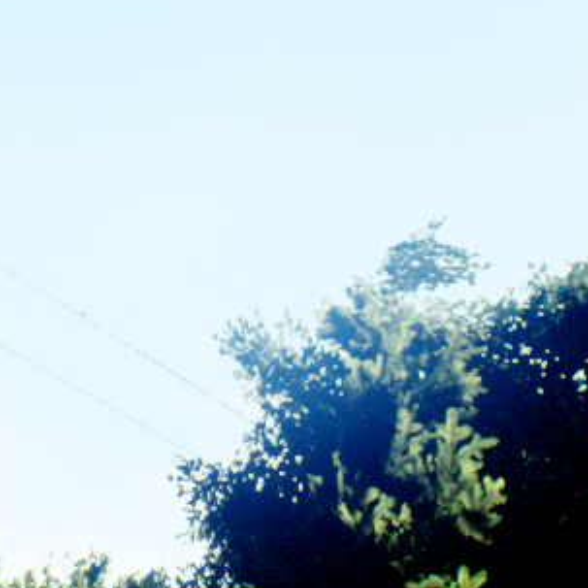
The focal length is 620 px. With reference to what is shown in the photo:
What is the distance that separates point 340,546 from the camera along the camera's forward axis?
7.80 m

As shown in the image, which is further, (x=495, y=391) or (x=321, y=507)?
(x=495, y=391)

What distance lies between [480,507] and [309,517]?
196 centimetres

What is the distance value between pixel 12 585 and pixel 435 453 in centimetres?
8524

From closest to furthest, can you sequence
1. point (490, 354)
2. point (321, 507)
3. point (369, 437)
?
point (321, 507) < point (369, 437) < point (490, 354)

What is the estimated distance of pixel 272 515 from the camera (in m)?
8.30

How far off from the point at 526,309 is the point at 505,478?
2.94m

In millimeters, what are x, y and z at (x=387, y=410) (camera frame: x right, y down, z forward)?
(1103, 1433, 8955)

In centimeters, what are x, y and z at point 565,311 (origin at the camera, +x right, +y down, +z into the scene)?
(447, 14, 1201)

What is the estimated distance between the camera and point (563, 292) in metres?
12.8

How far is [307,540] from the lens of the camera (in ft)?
26.8

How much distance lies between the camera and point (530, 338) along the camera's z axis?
12525 millimetres

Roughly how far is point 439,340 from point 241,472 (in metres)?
5.03

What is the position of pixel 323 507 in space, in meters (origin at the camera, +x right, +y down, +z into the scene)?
(0.22, 2.40, 7.97)

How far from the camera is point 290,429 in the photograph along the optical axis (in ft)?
32.6

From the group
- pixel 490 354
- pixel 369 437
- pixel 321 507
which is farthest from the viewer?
pixel 490 354

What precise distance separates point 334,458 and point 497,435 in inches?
166

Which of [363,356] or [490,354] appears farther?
[490,354]

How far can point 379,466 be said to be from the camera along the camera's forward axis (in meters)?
9.29

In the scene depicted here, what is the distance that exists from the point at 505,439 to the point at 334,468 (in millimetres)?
3562

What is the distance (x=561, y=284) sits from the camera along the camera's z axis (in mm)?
11850

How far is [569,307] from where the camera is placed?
12.0 metres
